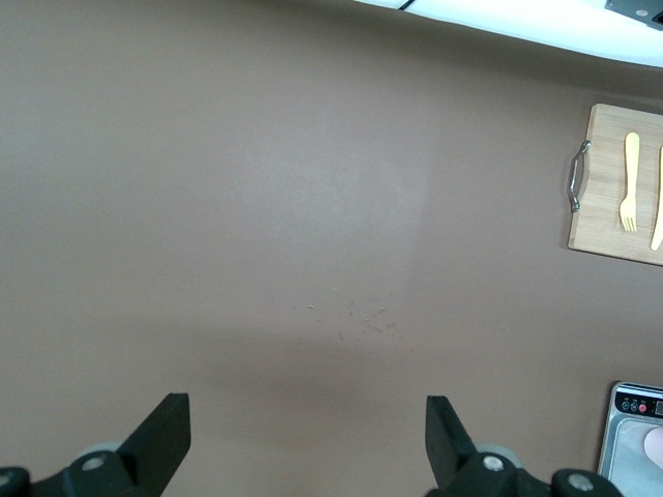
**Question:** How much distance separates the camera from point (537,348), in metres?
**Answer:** 0.660 metres

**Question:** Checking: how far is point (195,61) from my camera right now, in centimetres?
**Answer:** 61.7 centimetres

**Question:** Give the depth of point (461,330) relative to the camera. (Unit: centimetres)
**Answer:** 65.2 centimetres

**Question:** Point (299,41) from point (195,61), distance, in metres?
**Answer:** 0.165 metres

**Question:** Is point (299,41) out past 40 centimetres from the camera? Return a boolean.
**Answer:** True

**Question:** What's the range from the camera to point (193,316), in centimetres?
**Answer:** 62.7 centimetres

